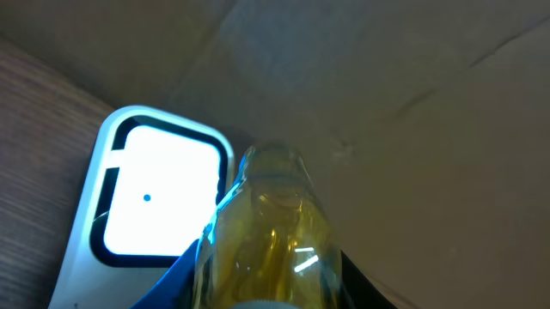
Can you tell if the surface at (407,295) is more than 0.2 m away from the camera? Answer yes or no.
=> Yes.
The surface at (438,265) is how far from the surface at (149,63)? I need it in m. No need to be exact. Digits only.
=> 0.39
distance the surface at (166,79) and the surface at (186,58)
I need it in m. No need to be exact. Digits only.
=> 0.03
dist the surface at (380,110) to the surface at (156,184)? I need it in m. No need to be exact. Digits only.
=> 0.17
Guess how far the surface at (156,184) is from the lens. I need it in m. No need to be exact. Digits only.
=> 0.16
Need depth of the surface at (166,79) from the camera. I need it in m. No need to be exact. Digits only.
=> 0.24
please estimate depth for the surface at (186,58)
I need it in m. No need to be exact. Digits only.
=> 0.23
